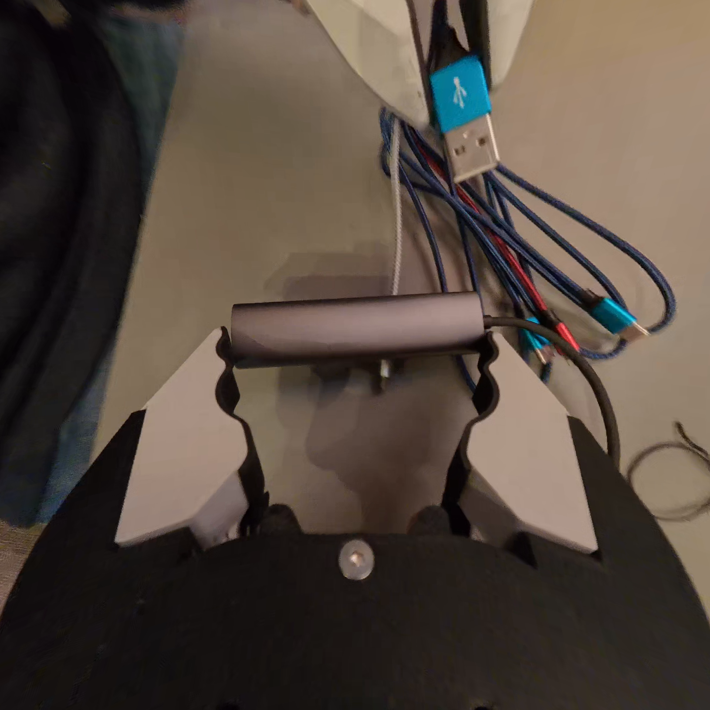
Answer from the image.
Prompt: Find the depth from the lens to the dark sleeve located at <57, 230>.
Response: 19.1 cm

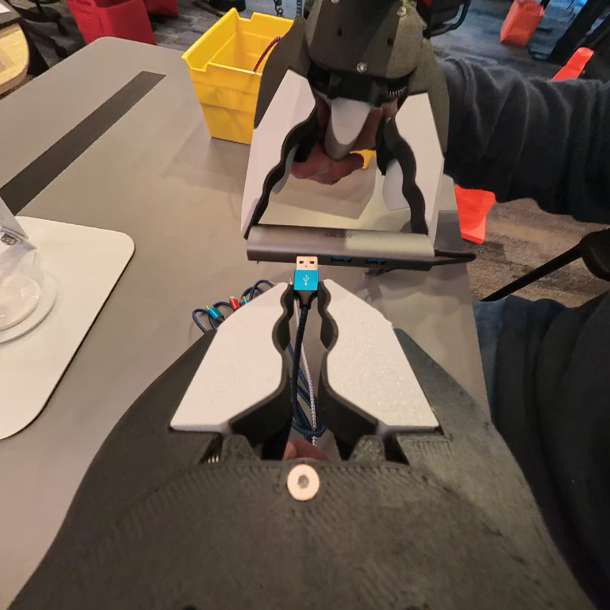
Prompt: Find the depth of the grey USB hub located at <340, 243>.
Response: 15.2 cm

